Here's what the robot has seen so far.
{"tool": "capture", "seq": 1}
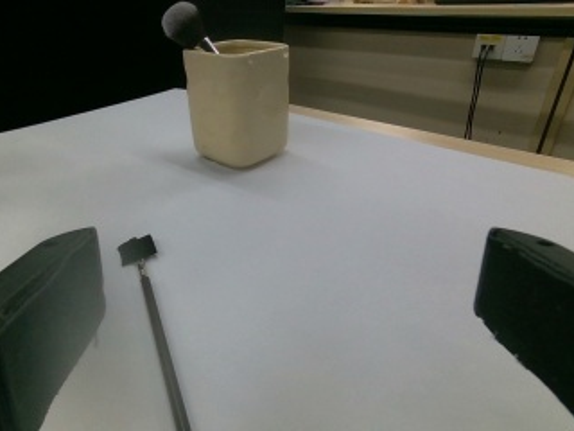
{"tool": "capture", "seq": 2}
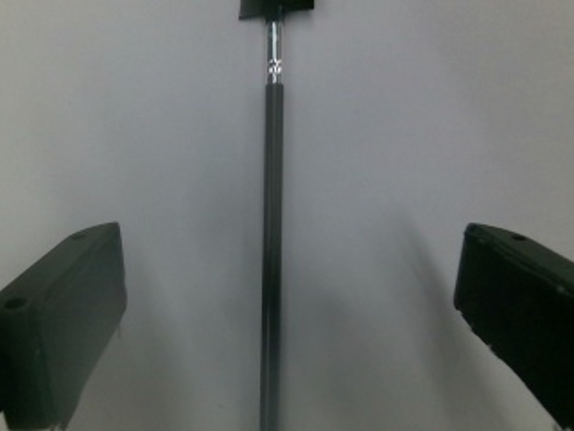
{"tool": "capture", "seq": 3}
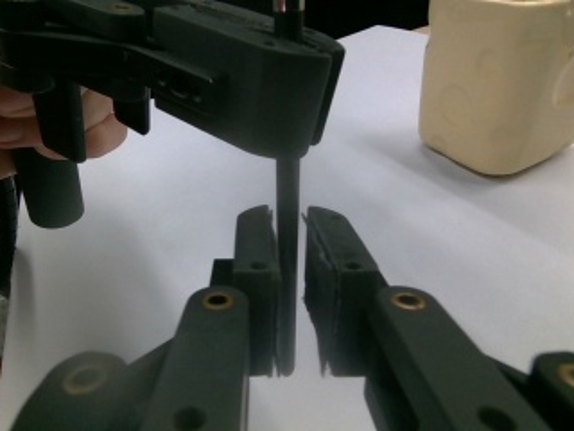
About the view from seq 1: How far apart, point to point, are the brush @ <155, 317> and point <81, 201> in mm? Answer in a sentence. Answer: My estimate is 174 mm.
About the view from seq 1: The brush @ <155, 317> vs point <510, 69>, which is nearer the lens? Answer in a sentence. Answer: It's the brush @ <155, 317>.
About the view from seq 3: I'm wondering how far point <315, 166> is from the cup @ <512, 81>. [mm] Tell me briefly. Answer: Just about 139 mm.
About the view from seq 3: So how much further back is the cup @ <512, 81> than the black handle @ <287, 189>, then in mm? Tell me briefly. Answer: 139 mm more distance.
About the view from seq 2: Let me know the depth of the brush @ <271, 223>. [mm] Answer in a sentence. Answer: It's roughly 123 mm from the lens.
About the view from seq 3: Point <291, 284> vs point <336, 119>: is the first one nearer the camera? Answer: Yes
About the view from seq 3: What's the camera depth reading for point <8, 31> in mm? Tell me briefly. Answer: Maybe 78 mm.
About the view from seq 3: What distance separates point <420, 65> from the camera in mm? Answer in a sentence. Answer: I'd say 439 mm.
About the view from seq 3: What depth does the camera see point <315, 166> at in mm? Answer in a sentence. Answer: I'd estimate 311 mm.
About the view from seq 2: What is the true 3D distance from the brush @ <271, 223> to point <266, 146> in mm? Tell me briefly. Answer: roughly 25 mm
